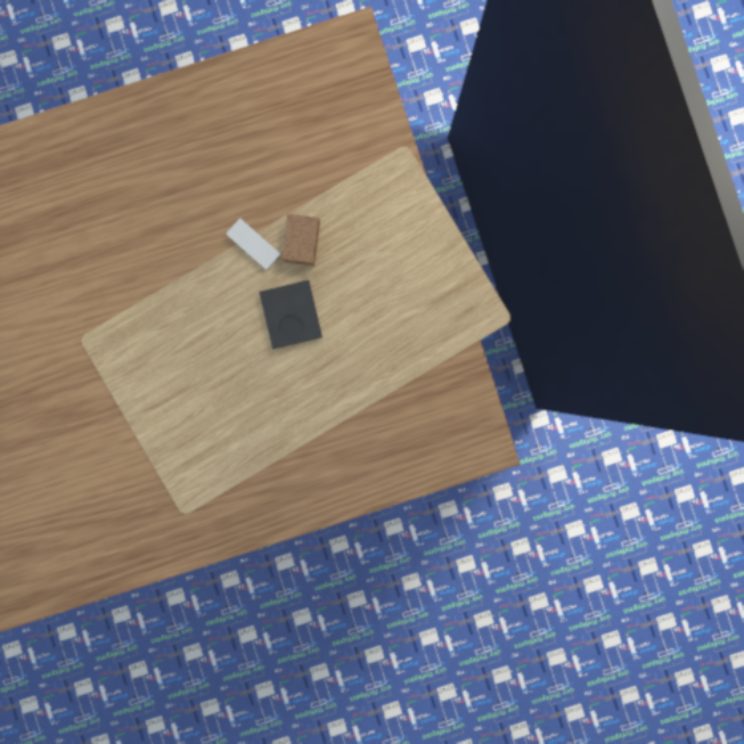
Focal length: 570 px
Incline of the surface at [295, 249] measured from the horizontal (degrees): 0°
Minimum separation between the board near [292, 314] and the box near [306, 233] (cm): 2.5 centimeters
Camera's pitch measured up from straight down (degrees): 1°
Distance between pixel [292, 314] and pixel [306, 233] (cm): 13.1 centimeters
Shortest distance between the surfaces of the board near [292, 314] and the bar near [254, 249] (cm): 3.2 centimeters
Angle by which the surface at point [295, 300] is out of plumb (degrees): 90°
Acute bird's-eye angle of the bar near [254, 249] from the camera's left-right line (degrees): 42°
